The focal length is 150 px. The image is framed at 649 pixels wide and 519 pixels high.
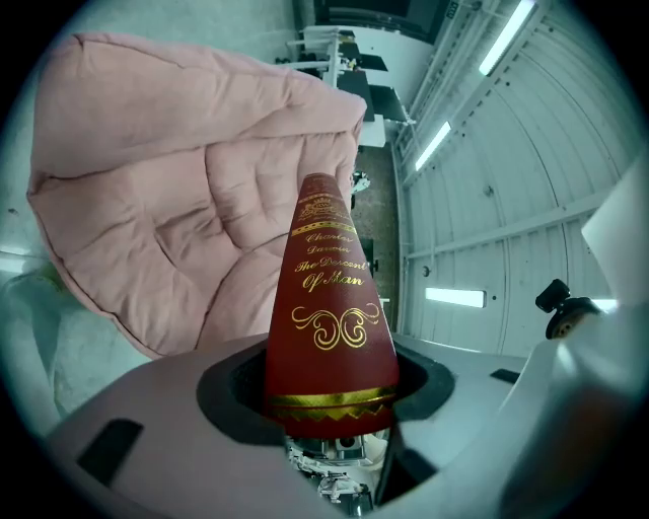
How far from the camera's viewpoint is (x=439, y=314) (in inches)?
92.03

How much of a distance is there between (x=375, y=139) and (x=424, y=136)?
310.5cm

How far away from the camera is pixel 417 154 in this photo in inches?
114.15

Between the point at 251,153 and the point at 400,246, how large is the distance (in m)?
3.68

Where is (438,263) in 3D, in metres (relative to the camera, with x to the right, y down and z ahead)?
(2.123, 0.099, 2.523)

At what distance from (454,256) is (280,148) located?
2.86 meters

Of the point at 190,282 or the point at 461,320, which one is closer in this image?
the point at 190,282

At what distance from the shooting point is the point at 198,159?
25.6cm

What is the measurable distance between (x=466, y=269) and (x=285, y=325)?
9.081 ft

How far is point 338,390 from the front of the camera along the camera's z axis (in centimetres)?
4.8

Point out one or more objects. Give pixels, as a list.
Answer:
- chair [152, 182]

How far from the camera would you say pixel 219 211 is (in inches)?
15.38

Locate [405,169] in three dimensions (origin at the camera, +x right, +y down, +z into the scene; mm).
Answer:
(2130, -2388, 3547)

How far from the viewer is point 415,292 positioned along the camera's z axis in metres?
3.23

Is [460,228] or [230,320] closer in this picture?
[230,320]

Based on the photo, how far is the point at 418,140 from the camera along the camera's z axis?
266.7cm

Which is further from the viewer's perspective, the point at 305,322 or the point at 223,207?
the point at 223,207

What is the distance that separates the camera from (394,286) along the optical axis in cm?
340.2
